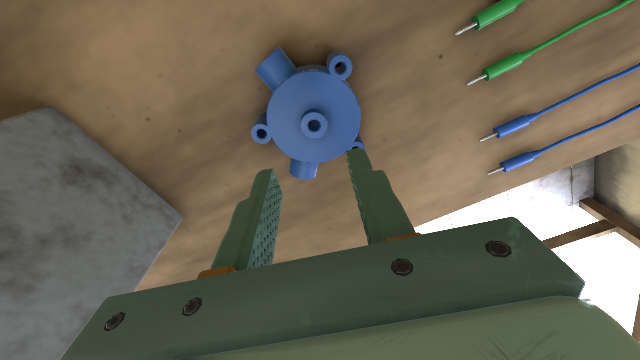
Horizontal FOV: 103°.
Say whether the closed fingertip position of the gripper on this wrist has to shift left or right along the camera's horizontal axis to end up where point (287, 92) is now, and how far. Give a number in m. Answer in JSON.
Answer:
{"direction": "left", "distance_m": 0.024}

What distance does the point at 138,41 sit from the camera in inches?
8.98

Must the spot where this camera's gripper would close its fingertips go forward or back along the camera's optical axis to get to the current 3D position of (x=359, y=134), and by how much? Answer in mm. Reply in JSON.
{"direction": "forward", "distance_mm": 127}

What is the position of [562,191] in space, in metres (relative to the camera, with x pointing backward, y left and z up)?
(-1.324, -1.247, -0.059)

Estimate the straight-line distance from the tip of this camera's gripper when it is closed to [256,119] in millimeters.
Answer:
143

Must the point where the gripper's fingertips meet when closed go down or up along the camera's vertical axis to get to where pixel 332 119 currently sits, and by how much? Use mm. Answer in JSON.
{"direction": "up", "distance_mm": 51}

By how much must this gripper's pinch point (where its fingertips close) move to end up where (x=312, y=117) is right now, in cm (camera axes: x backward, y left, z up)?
(-6.7, 0.2, 4.9)

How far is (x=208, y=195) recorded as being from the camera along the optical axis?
0.31m

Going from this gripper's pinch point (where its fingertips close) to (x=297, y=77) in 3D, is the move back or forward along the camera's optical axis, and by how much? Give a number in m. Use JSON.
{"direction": "forward", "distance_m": 0.061}

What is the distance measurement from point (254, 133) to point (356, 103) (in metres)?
0.10

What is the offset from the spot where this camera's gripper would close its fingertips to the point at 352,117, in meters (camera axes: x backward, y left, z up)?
(-0.080, -0.033, 0.053)

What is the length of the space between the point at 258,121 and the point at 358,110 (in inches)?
3.64

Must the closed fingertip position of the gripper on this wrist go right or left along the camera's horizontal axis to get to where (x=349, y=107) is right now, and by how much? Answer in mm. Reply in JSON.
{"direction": "right", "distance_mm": 30}

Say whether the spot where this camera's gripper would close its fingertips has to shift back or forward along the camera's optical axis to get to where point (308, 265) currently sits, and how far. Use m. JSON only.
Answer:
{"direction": "back", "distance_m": 0.088}

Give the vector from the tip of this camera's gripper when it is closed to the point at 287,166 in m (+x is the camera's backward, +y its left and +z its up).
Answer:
(-0.144, 0.033, 0.012)

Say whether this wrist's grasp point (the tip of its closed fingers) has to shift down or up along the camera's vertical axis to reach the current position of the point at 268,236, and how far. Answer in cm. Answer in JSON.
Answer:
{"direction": "down", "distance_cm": 2.9}

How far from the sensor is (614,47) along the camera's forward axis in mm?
243

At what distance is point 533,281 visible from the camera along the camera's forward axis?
0.05 meters

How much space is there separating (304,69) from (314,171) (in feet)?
0.33

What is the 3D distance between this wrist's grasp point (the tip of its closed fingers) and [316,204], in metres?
0.18
